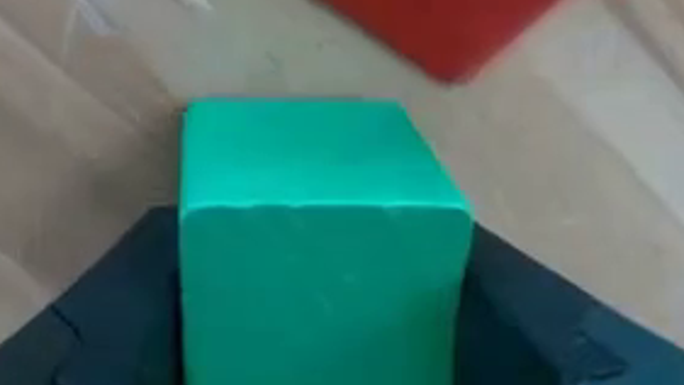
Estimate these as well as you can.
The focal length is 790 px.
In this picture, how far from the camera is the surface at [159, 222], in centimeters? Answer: 9.8 centimeters
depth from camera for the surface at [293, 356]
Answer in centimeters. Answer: 8.9 centimeters
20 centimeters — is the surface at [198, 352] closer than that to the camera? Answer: yes
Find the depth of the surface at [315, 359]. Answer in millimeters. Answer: 90 millimeters
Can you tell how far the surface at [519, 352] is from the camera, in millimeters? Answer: 75 millimeters
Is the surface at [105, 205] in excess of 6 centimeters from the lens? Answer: yes
